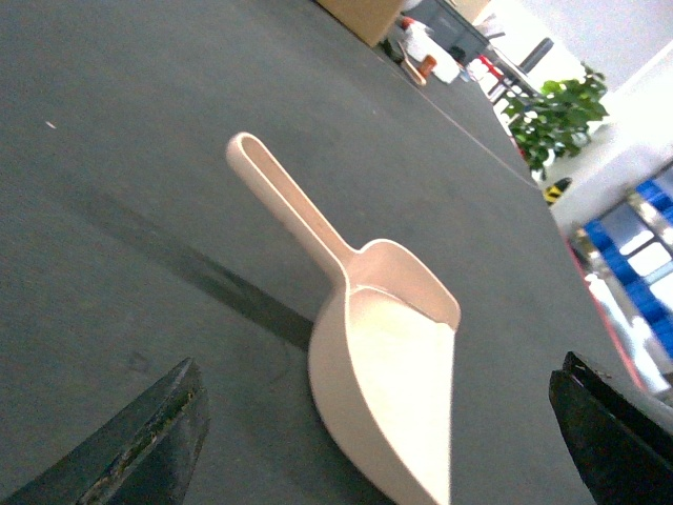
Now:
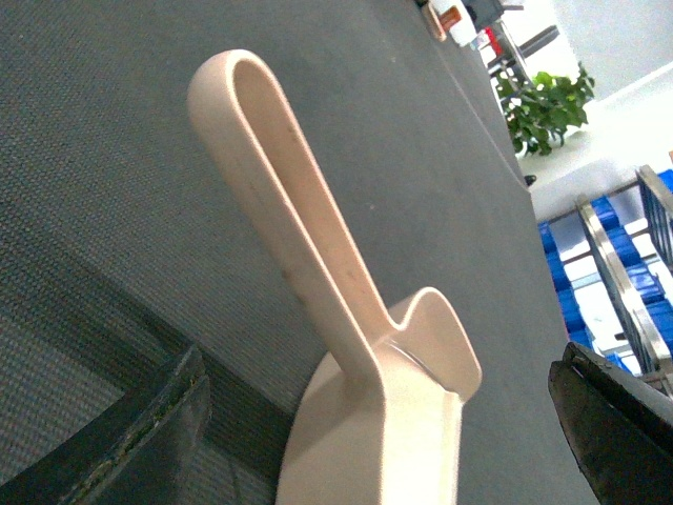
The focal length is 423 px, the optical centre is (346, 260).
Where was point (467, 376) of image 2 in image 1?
[450, 309]
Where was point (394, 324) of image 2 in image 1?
[355, 252]
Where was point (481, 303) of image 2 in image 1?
[478, 274]
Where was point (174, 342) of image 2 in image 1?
[238, 282]
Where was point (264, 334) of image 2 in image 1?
[291, 282]
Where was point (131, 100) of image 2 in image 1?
[198, 174]
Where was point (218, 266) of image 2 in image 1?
[258, 249]
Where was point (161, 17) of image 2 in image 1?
[204, 128]
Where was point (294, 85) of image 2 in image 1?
[292, 147]
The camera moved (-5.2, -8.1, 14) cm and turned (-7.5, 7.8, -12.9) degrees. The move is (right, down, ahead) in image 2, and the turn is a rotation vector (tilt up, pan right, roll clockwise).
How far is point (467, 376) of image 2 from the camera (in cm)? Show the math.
In image 1: (450, 309)
Lens distortion: small
Without the rotation = (450, 309) rotated by (7.5, -7.8, 12.9) degrees = (383, 268)
Parallax in y = 268 - 376 = -108 px
Pixels from centre = 268 - 260 = 8 px
Depth = (focal length × move down - pixels from centre × move ahead) / parallax = (423 × (-8.1) - 8 × 14) / (-108) = (-3426.3 - 112) / (-108) = -3538.3 / (-108) = 32.8 cm
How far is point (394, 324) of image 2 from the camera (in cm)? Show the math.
In image 1: (355, 252)
Lens distortion: small
Without the rotation = (355, 252) rotated by (7.5, -7.8, 12.9) degrees = (305, 192)
Parallax in y = 192 - 324 = -132 px
Pixels from centre = 192 - 260 = -68 px
Depth = (focal length × move down - pixels from centre × move ahead) / parallax = (423 × (-8.1) - (-68) × 14) / (-132) = (-3426.3 - (-952)) / (-132) = -2474.3 / (-132) = 18.7 cm
